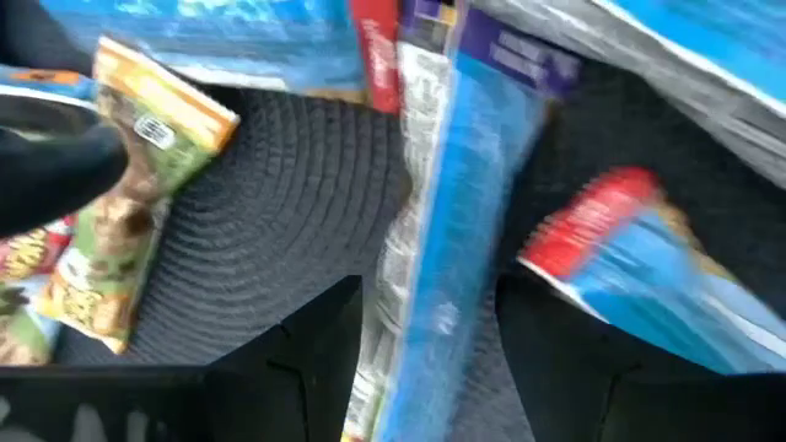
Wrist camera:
<question>How far is the blue-and-white bar at 442,233 from me, looking through this camera?</question>
<answer>0.097 m.</answer>
<question>Identify whether the end effector should move up or down in the wrist image to point at the blue-and-white bar at 442,233.</question>
<answer>Up.</answer>
